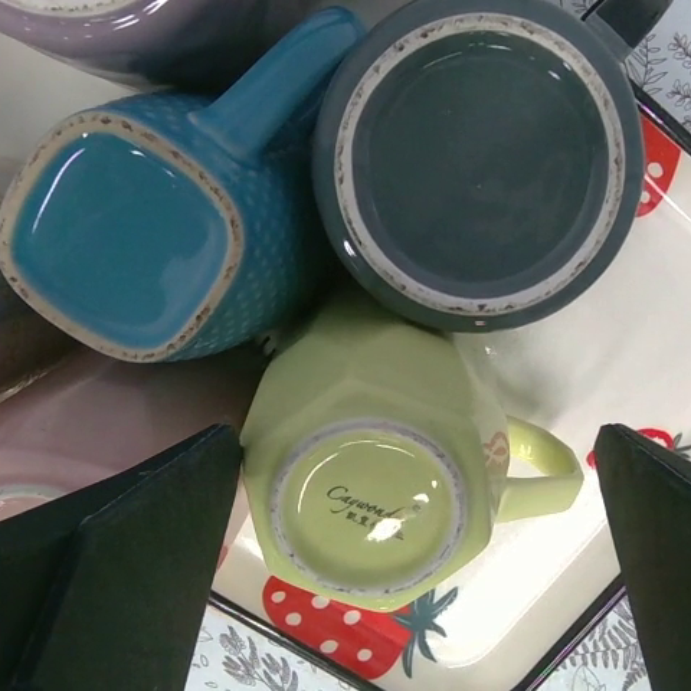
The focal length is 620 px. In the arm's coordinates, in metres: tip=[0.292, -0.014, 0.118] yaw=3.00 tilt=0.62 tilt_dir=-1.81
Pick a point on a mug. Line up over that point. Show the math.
Mug: pixel (383, 439)
Where the gripper would land: (421, 430)
Offset right in the image ≈ -0.008 m
Offset up in the image ≈ 0.002 m
Image right, in the arm's axes = (cos(yaw), sin(yaw)) = (cos(3.00), sin(3.00)) = (-0.990, 0.141)
Image up, in the arm's axes = (-sin(yaw), cos(yaw)) = (-0.141, -0.990)
Move = offset right × image right + offset up × image up = -0.008 × (-0.990, 0.141) + 0.002 × (-0.141, -0.990) = (0.008, -0.003) m
New position = tip + move = (0.292, -0.014) + (0.008, -0.003) = (0.300, -0.017) m
Length of the move = √(0.008² + (-0.003)²) = 0.009 m
Already lined up (within 0.02 m)? 0.009 < 0.02, so yes
